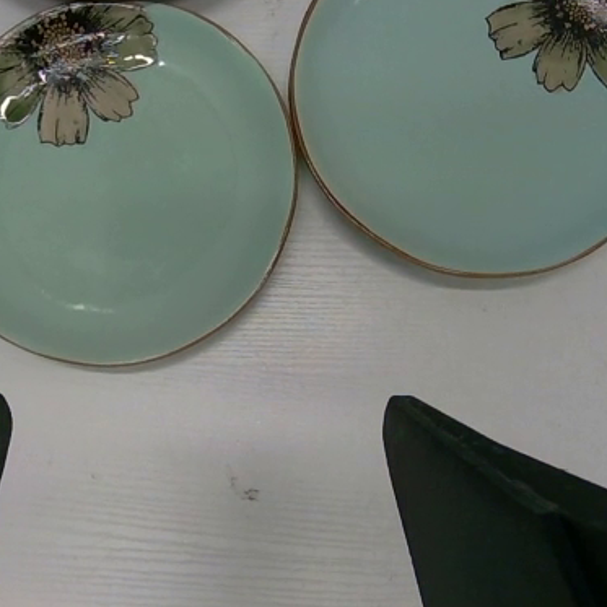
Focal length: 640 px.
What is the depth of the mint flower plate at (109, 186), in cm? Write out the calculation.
True size ≈ 19.5 cm
Edges: (109, 4), (109, 366)
Size in pixels = 366 - 4 = 362 px
Distance from the camera = focal length · true size / size in pixels = 640 · 19.5 / 362 = 34.5 cm
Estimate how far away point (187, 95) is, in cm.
34.4
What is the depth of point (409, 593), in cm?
32.3
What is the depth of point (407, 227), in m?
0.328
